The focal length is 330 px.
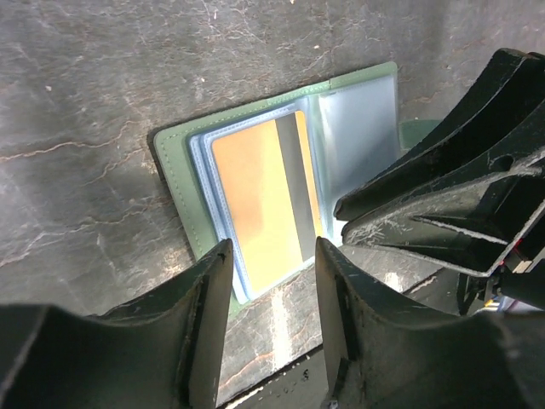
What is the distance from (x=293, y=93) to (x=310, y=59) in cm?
2.2

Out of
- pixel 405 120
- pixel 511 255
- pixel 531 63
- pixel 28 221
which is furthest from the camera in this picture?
pixel 405 120

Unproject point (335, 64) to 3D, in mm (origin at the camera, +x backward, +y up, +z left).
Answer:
(-190, 81, -33)

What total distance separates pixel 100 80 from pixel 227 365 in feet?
0.53

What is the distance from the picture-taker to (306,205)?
0.20 m

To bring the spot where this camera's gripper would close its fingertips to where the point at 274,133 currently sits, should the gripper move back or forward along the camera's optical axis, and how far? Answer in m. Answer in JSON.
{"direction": "forward", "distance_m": 0.024}

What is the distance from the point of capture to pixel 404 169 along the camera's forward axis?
182 millimetres

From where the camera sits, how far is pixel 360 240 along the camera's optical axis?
17.7cm

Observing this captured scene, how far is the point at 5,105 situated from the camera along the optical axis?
0.11m

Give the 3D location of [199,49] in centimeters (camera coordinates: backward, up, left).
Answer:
(-14.3, 6.7, 3.3)

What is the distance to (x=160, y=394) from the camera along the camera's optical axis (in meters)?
0.07

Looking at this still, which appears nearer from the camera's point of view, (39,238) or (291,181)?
(39,238)

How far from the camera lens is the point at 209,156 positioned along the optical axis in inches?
6.06

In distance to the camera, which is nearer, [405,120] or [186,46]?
[186,46]

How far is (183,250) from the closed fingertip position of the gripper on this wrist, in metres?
0.04

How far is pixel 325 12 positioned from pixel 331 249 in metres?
0.13

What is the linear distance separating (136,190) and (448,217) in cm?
15.1

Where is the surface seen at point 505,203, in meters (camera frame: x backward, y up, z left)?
(-0.168, 0.001, -0.116)

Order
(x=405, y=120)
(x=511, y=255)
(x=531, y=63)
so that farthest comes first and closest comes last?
(x=405, y=120) → (x=511, y=255) → (x=531, y=63)

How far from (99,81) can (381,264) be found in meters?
0.23

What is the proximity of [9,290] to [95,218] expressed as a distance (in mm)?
38

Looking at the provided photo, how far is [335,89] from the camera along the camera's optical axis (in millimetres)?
194

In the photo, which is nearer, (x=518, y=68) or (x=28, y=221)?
(x=28, y=221)

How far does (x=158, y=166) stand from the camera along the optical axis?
0.14m

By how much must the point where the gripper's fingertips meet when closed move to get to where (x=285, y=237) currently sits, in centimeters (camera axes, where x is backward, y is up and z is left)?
(-4.6, 0.1, -0.7)

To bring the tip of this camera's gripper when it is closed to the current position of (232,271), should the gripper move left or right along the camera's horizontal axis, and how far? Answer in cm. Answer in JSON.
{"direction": "left", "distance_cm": 2.0}

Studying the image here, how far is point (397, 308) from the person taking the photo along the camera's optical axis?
0.08 meters
